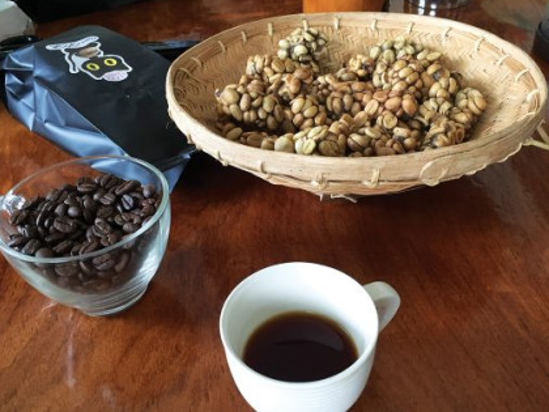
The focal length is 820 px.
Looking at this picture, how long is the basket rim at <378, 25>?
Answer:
29.6 cm.
